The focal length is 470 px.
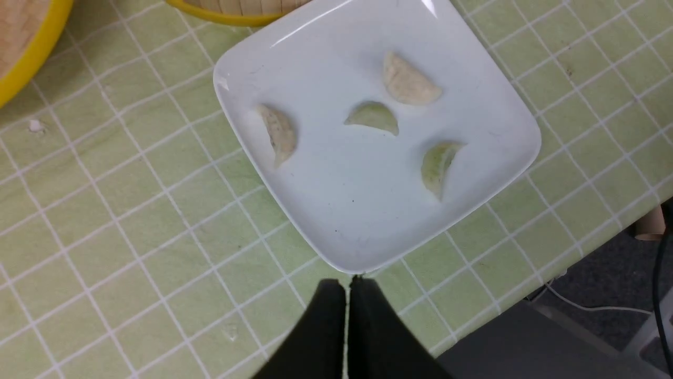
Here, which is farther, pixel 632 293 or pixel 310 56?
pixel 632 293

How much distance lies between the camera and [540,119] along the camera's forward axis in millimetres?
454

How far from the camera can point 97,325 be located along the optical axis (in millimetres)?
387

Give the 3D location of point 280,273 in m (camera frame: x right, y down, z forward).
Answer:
(-0.050, 0.067, 0.407)

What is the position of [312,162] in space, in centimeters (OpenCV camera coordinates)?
(-2.3, -2.9, 42.2)

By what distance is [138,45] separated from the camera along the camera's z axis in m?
0.432

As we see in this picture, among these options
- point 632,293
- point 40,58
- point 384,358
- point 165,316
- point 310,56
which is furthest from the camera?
point 632,293

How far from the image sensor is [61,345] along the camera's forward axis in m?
0.383

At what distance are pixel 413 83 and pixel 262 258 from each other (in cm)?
20.4

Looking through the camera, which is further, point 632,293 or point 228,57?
point 632,293

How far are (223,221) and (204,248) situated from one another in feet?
0.091

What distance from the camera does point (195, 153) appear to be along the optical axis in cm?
41.8

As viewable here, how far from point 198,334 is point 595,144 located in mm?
400

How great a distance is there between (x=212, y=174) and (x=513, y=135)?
27.4 cm

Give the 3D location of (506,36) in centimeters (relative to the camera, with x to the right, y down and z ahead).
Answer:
(16.4, -15.5, 46.6)

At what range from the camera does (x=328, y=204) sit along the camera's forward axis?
416 mm

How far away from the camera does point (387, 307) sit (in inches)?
3.86

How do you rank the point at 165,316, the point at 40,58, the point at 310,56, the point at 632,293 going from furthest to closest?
the point at 632,293, the point at 310,56, the point at 165,316, the point at 40,58

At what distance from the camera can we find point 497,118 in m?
0.442

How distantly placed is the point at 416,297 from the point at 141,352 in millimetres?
232

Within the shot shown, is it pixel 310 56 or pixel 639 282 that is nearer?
pixel 310 56

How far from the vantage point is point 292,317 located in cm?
40.2

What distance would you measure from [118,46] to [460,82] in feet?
1.032
